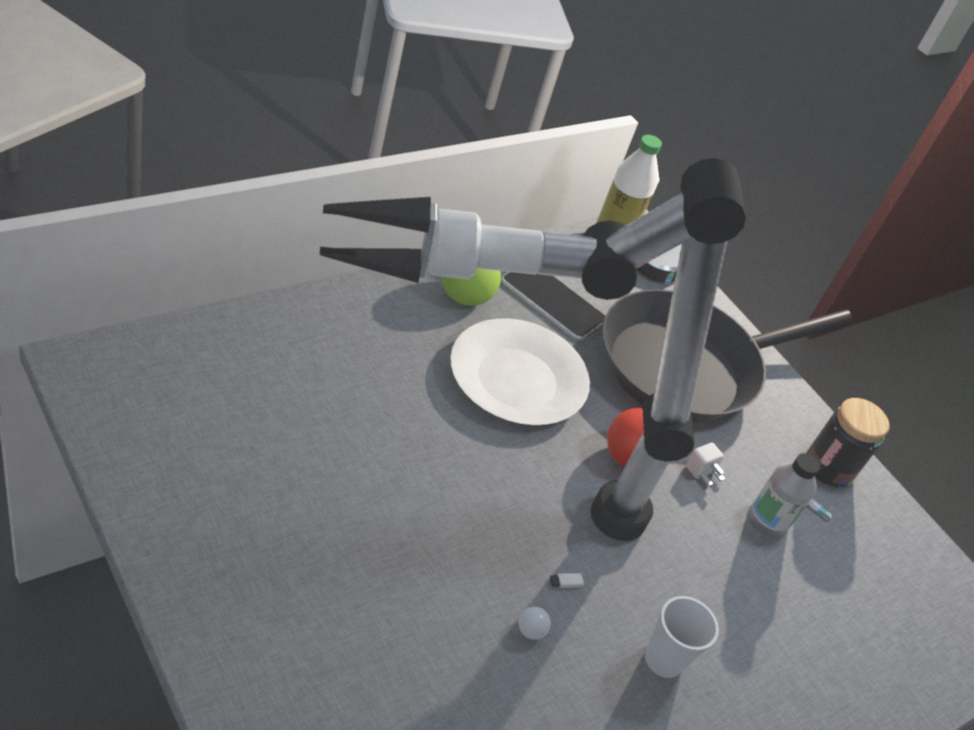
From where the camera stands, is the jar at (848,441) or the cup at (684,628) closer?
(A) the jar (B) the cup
B
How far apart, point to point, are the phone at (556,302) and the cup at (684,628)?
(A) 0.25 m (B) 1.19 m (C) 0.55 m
C
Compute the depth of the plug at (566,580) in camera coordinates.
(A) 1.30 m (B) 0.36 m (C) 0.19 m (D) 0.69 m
A
